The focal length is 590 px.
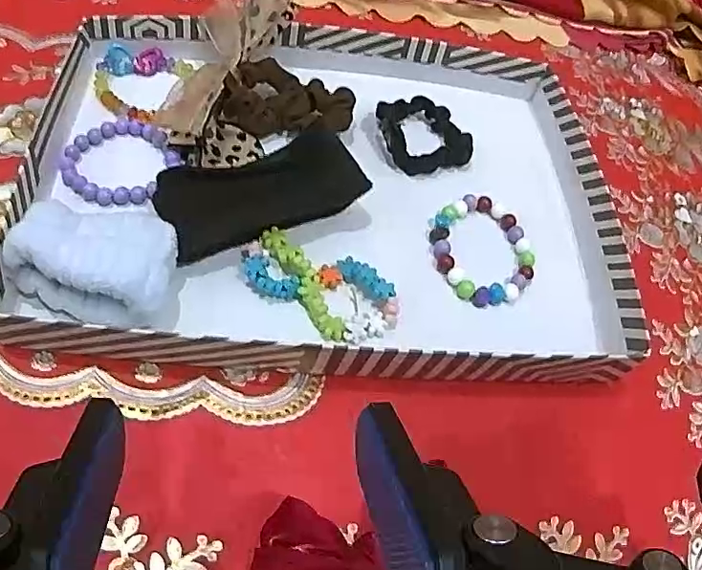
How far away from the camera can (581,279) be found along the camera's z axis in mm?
342

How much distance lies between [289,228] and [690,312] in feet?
0.904

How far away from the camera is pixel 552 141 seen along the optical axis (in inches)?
15.44

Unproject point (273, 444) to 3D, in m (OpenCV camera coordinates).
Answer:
(-0.034, 0.072, 0.258)

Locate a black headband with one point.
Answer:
(260, 208)

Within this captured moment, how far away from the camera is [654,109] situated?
1.550ft

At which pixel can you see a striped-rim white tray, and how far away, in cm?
(590,169), 35.2 cm

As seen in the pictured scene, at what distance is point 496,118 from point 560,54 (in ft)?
0.486

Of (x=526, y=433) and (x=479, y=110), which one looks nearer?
(x=526, y=433)

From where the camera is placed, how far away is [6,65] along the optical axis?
344mm

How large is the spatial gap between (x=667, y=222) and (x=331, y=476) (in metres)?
0.313

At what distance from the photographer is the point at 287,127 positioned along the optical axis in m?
0.340

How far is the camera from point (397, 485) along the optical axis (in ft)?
0.317

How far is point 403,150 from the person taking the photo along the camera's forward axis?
1.135 feet

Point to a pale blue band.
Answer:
[93, 265]

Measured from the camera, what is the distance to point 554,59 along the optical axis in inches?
18.72

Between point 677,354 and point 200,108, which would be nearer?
point 200,108

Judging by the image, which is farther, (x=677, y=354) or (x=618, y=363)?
(x=677, y=354)

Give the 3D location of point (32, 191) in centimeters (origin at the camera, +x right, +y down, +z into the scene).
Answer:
(-16.5, -5.0, 27.4)

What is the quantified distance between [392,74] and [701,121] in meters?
0.329
